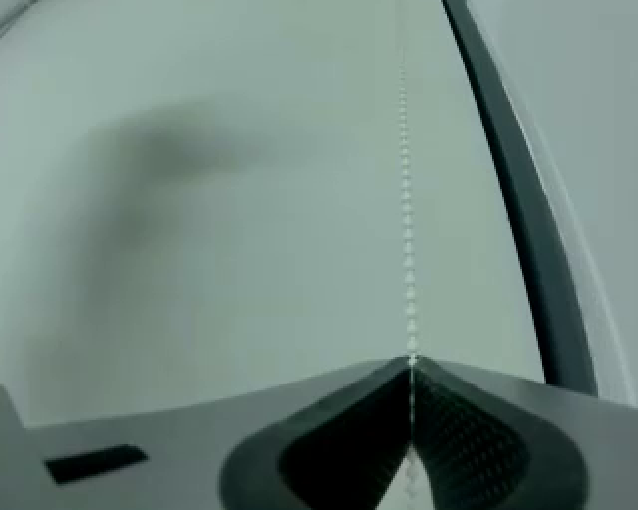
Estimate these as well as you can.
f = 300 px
(1) Is it more than 0.33 meters from the camera to the spot at pixel (x=284, y=377)? True or false?
Solution: false
(2) Is it more than 0.5 meters from the camera to the spot at pixel (x=286, y=369)? True or false?
Solution: false
(3) Is it more than 0.4 meters from the camera to the spot at pixel (x=367, y=351)? True or false?
Solution: false
